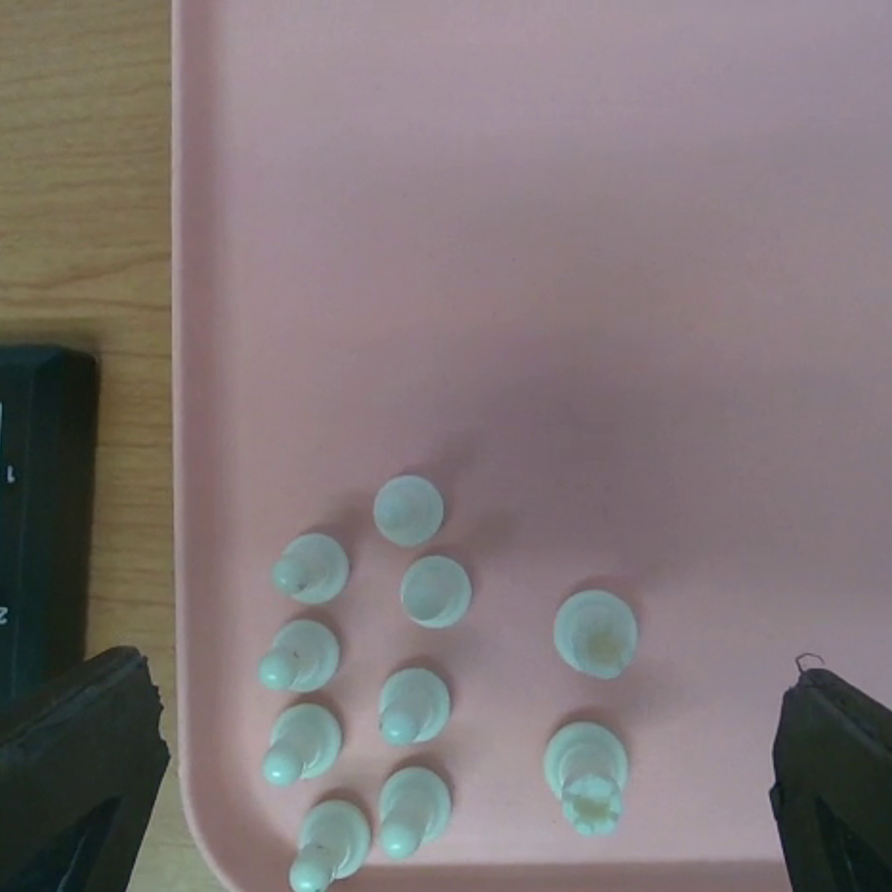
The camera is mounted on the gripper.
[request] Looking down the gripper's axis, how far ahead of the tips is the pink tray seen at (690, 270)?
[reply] roughly 10.2 centimetres
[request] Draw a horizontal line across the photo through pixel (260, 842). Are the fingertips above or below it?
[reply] above
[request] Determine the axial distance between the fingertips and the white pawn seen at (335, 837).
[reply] roughly 3.4 centimetres
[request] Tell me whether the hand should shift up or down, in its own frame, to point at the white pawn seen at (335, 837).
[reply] down
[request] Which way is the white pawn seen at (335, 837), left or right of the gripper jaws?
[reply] left
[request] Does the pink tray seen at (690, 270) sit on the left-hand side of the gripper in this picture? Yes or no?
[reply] no
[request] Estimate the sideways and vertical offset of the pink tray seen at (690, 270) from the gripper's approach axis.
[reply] right: 4.9 centimetres, then up: 3.2 centimetres
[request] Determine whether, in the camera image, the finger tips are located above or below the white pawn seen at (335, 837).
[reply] above
